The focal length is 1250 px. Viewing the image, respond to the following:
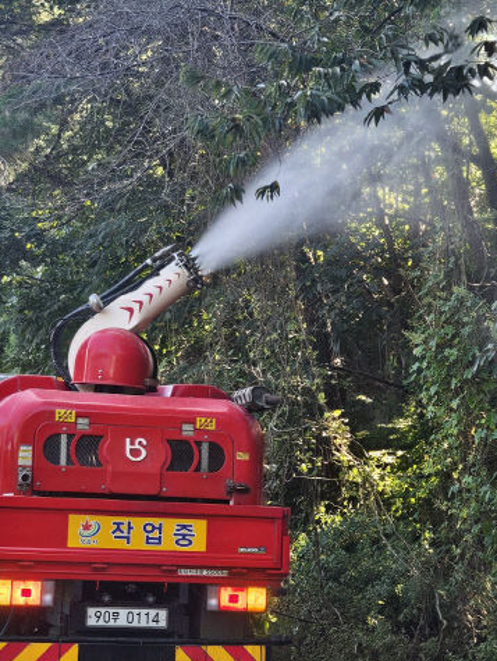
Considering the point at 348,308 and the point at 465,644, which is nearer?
the point at 465,644

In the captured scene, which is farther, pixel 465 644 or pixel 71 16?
pixel 71 16

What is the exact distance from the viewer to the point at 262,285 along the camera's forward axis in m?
12.5

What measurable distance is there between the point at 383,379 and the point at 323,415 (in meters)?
1.26

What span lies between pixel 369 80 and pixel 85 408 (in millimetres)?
3279

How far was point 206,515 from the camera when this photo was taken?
9.18m

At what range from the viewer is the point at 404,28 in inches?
368

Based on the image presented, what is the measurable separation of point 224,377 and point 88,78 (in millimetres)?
3403

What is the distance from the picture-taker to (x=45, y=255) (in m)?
15.3

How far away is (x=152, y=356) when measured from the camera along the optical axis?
1074cm

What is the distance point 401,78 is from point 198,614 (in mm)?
4246

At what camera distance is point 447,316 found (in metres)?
10.8

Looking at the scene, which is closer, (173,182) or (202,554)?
(202,554)

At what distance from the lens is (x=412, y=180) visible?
1215cm

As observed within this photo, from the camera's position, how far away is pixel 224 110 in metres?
9.29

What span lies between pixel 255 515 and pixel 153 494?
0.79 m

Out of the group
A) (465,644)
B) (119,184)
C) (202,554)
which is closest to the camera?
(202,554)

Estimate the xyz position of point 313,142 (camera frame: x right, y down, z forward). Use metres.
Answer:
(0.63, -1.82, 12.15)

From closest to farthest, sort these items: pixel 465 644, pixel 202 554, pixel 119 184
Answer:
pixel 202 554
pixel 465 644
pixel 119 184

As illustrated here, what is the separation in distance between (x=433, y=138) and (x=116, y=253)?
393 cm

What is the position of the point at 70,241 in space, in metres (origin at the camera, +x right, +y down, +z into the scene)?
(-2.11, -1.06, 14.73)

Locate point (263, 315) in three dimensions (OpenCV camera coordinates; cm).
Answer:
(15, -15, 1243)

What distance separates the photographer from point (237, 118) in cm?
874
